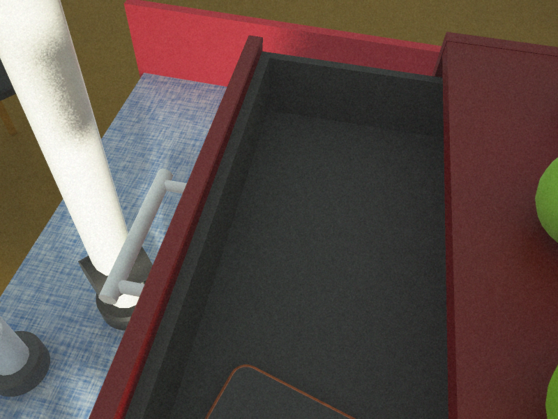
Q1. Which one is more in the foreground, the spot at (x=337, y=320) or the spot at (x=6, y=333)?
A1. the spot at (x=337, y=320)

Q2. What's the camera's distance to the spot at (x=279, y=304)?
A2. 334mm

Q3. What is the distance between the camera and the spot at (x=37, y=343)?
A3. 646mm

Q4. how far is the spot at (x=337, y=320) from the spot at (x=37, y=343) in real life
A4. 484mm

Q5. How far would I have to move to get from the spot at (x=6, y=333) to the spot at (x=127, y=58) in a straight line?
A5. 1882mm

